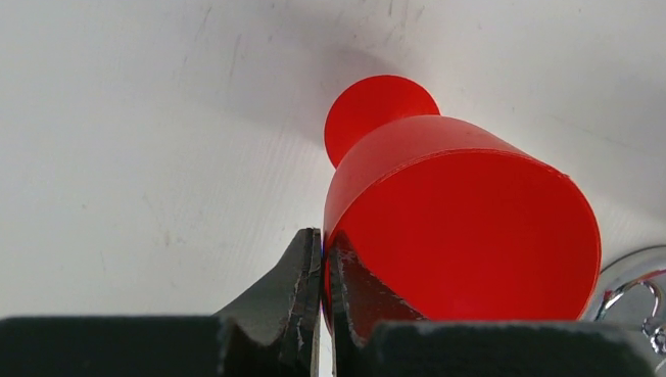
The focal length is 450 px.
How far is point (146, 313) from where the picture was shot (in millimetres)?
378

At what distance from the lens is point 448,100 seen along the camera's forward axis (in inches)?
13.31

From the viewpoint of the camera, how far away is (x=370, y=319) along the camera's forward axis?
0.076m

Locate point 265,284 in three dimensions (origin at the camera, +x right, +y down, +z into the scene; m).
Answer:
(-0.015, 0.021, 0.095)

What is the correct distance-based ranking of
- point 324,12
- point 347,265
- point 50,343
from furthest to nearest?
1. point 324,12
2. point 347,265
3. point 50,343

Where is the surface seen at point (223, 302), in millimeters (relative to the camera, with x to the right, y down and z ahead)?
(-93, 97, 377)

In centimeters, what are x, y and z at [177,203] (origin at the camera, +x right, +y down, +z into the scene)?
(-12.5, 1.2, 35.4)

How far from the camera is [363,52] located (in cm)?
32.8

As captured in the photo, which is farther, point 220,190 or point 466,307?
point 220,190

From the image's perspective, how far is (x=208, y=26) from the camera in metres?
0.322

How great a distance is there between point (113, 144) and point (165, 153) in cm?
4.1

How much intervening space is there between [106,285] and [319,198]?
195mm

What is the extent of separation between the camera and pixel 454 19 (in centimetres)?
32.4

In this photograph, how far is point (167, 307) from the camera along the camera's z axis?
0.376m

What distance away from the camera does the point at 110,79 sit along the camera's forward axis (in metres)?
0.330

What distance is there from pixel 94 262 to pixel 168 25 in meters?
0.201

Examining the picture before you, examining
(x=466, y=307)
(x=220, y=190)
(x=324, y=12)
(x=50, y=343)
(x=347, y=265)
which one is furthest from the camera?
(x=220, y=190)

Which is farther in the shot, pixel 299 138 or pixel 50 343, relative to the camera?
pixel 299 138

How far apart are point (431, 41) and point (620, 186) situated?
0.195 meters

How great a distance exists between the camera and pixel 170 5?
0.318 meters

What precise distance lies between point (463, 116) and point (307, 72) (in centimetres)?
12.4

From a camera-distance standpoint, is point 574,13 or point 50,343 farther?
point 574,13

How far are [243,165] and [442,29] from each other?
182 mm
